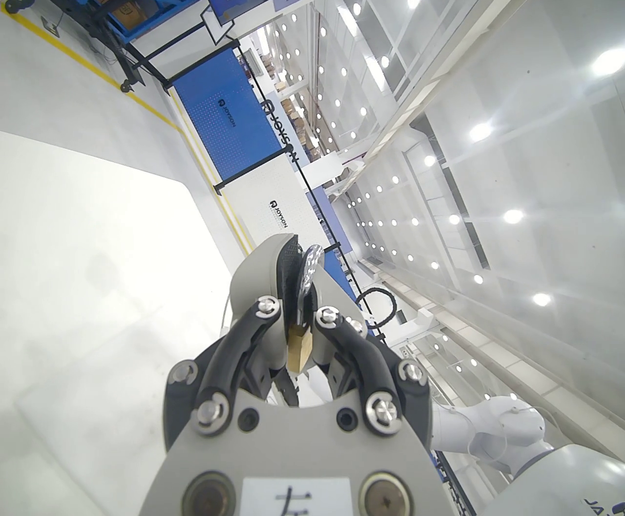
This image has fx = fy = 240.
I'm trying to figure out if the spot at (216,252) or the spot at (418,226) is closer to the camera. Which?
The spot at (216,252)
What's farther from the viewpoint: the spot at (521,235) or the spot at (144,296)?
The spot at (521,235)
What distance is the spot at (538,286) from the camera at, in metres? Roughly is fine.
5.8 metres
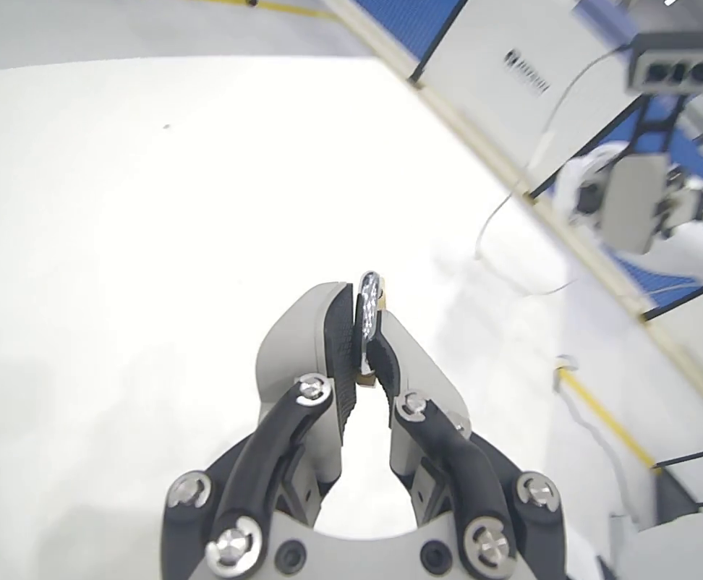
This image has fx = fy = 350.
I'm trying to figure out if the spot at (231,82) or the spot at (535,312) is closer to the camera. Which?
The spot at (231,82)
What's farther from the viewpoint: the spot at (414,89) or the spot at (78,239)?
The spot at (414,89)
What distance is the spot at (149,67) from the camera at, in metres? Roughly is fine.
0.4 metres
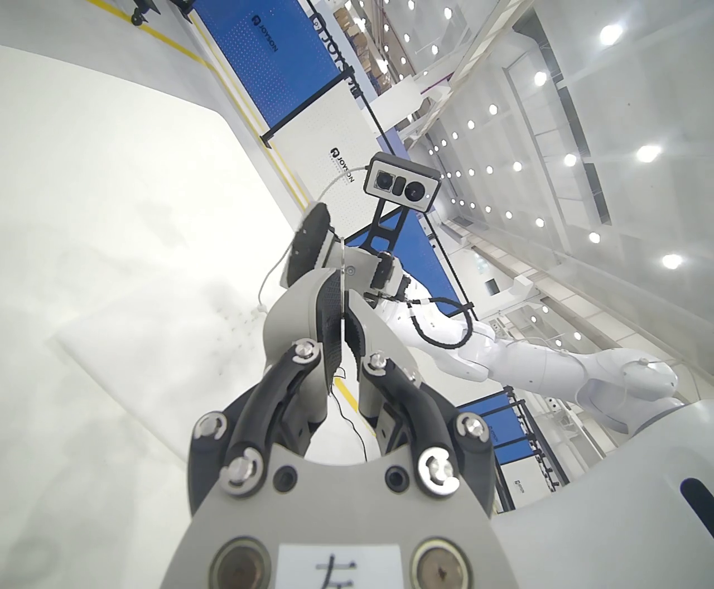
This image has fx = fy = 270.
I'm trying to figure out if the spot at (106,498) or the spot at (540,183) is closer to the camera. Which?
The spot at (106,498)
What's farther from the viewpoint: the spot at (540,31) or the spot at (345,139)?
The spot at (540,31)
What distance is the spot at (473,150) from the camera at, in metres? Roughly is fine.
9.0 metres
